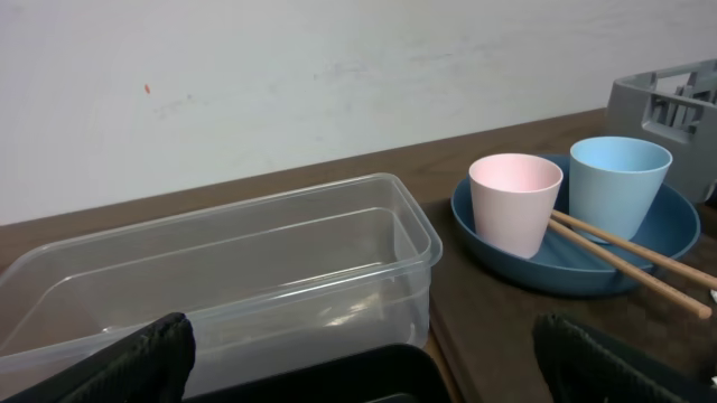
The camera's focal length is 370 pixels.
<question>What's the sideways correction so the jaws line up with the tub at <224, 292>?
A) right: 0.134 meters B) left: 0.134 meters</question>
<answer>B) left: 0.134 meters</answer>
<question>What's the approach-axis offset to the tub at <224, 292> from the fingertips?
A) 0.210 meters B) 0.680 meters C) 1.224 meters D) 0.378 meters</question>
<answer>A) 0.210 meters</answer>
